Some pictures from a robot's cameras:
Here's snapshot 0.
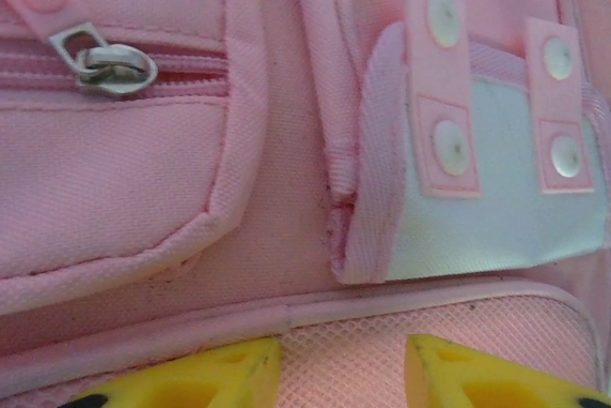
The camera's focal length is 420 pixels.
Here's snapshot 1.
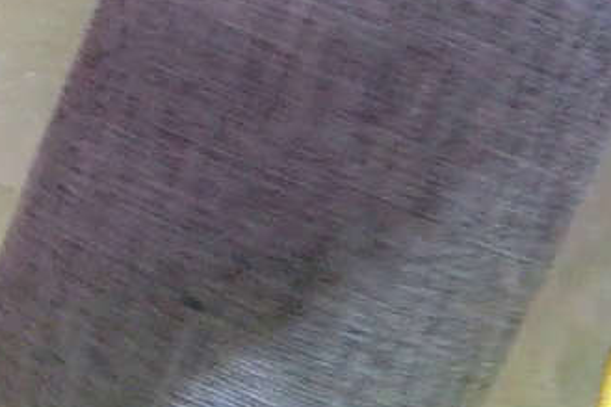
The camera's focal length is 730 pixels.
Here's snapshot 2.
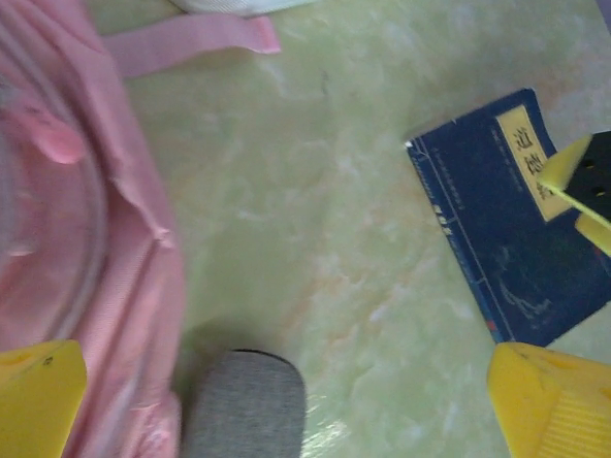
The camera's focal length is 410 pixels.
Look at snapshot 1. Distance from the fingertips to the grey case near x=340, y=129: 4.1 centimeters.
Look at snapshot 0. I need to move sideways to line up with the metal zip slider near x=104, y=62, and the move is 4.0 centimeters left.
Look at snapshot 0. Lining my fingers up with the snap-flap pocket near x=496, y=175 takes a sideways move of 4.0 centimeters right.
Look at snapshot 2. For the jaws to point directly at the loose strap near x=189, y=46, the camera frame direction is up.
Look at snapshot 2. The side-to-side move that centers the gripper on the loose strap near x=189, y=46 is 6.0 centimeters left.
